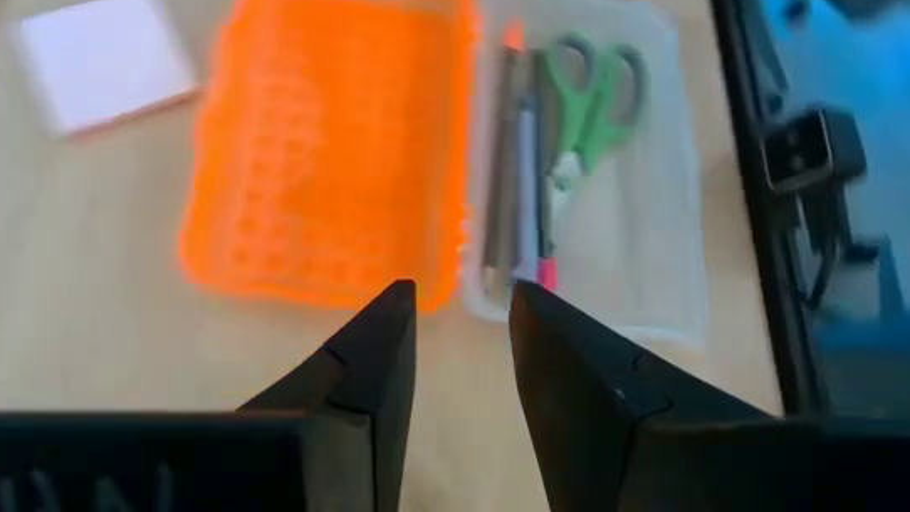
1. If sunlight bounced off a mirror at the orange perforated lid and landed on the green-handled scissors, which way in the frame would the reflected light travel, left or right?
Right
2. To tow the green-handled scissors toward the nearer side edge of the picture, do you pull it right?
Yes
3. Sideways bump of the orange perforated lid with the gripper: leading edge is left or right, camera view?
Left
